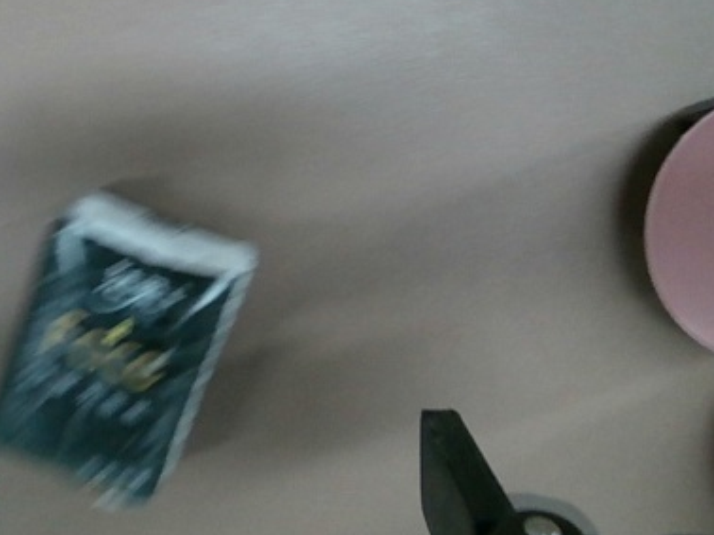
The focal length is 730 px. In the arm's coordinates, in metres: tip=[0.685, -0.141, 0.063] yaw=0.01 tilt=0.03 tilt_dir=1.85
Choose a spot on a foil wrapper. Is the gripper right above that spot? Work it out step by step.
Foil wrapper: pixel (125, 348)
Going straight down, the gripper lands at: (215, 361)
Offset right in the picture ≈ -0.024 m
Offset up in the picture ≈ 0.005 m
Picture right, in the arm's axes = (cos(yaw), sin(yaw)) = (cos(0.01), sin(0.01)) = (1.000, 0.010)
Picture up, in the arm's axes = (-sin(yaw), cos(yaw)) = (-0.010, 1.000)
Move = offset right * picture right + offset up * picture up = -0.024 * (1.000, 0.010) + 0.005 * (-0.010, 1.000) = (-0.024, 0.005) m
New position = tip + move = (0.685, -0.141) + (-0.024, 0.005) = (0.661, -0.136) m
Length of the move = sqrt((-0.024)^2 + 0.005^2) = 0.025 m
Lined up (within 0.02 m)? 0.025 >= 0.02, so no
